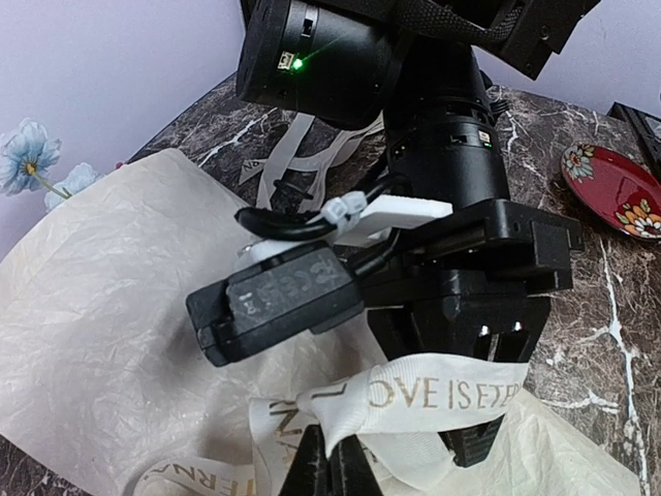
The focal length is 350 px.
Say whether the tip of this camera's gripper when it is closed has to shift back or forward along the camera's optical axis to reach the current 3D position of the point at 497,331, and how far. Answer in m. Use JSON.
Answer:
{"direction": "forward", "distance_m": 0.028}

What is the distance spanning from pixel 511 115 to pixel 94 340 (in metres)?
0.528

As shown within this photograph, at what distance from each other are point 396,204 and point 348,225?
0.061 feet

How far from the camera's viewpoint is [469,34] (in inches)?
4.43

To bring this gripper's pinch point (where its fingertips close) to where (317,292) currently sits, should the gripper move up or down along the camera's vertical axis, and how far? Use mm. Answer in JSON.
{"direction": "up", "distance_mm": 41}

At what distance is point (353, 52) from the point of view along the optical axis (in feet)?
0.388

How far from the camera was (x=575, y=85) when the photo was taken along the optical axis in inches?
18.77

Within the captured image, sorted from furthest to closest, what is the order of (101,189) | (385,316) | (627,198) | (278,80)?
(627,198)
(101,189)
(385,316)
(278,80)

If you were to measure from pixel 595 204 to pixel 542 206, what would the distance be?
2.58 inches

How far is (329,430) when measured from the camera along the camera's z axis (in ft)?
0.267

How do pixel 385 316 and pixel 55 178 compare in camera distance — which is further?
pixel 55 178

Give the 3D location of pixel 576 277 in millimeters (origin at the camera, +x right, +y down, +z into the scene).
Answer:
(222, 24, 253)

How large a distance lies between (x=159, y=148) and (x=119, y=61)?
153 millimetres

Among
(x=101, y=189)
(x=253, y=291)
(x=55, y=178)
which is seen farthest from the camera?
(x=55, y=178)

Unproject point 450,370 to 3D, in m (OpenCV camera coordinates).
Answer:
(0.042, 0.039, 0.104)

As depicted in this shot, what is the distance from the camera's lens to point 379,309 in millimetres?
149

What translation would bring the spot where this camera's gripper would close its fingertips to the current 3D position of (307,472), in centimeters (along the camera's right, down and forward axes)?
(-0.6, -0.5, -2.5)

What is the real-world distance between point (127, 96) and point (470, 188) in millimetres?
513

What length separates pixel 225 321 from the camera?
9.5 cm

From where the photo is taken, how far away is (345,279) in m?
0.108

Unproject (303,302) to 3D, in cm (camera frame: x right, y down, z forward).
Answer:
(-0.5, 1.5, 10.2)

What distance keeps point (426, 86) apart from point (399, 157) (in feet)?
0.116

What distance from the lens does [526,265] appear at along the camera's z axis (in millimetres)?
107

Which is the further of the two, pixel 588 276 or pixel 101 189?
pixel 588 276

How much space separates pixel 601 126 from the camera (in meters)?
0.403

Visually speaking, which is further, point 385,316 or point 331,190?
point 331,190

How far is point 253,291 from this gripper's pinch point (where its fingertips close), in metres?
0.048
